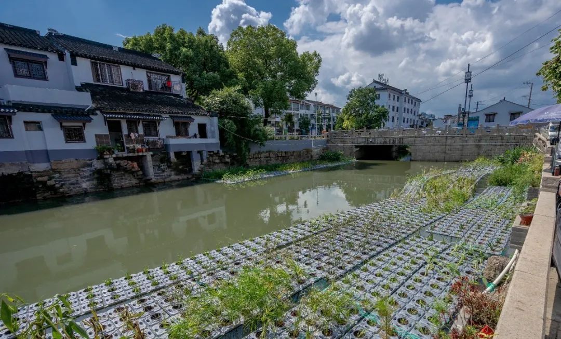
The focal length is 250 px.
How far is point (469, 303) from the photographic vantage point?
103 inches

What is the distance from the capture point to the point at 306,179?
585 inches

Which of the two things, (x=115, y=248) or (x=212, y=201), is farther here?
(x=212, y=201)

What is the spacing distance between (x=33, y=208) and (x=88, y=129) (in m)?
4.08

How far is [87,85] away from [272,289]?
15.1 metres

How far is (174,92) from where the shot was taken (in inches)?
655

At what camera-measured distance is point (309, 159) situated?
879 inches

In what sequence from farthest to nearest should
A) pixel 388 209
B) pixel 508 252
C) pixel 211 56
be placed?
pixel 211 56 > pixel 388 209 > pixel 508 252

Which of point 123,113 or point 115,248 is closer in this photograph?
point 115,248

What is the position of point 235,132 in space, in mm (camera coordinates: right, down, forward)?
(-2914, -2365, 16000)

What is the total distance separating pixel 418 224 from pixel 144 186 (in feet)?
42.5

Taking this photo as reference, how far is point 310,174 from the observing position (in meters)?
16.6

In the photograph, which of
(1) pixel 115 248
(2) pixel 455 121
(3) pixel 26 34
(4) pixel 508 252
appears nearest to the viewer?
(4) pixel 508 252

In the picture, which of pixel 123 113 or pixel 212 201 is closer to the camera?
pixel 212 201

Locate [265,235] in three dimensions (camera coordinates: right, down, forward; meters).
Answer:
(-0.35, 1.55, 5.88)

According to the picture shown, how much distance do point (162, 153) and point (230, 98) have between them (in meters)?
5.23

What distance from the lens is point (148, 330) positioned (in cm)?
300

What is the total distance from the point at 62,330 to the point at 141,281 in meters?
1.15

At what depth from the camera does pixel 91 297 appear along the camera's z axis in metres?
3.79

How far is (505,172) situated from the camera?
9906 mm

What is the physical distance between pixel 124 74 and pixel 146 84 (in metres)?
1.22

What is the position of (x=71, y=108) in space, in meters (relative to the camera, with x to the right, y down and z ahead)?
(-9.54, -2.80, 11.39)

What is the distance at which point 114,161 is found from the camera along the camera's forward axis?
40.8 feet
